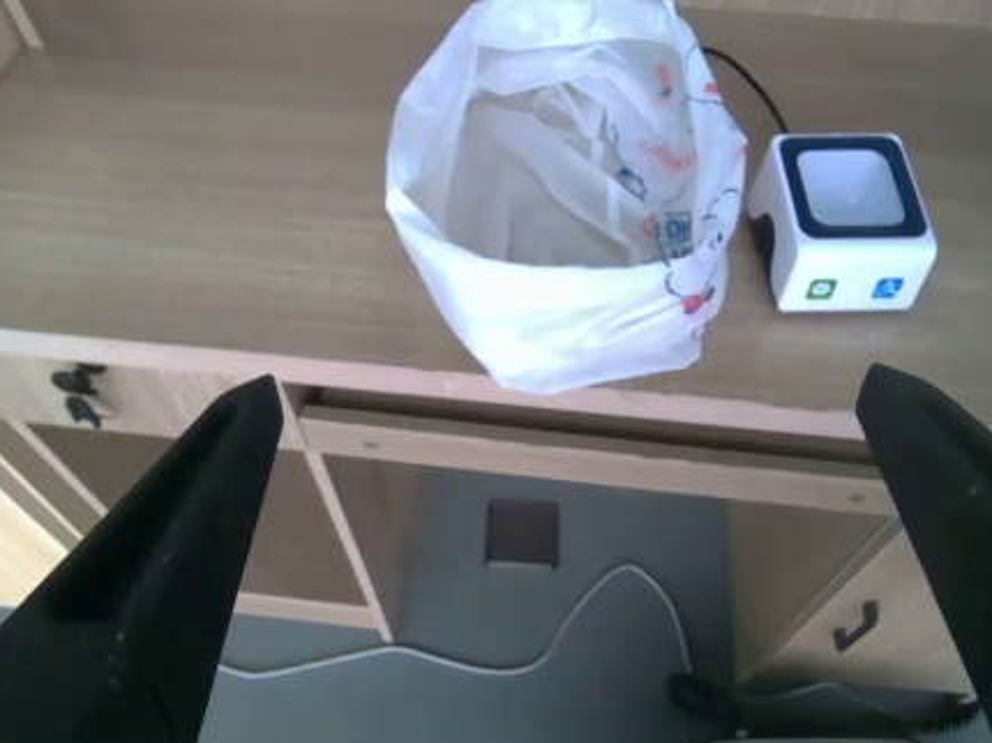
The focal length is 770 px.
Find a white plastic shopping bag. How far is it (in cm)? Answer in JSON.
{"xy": [570, 141], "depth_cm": 58.8}
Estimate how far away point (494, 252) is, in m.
0.52
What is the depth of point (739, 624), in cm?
106.0
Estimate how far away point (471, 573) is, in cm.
113.9
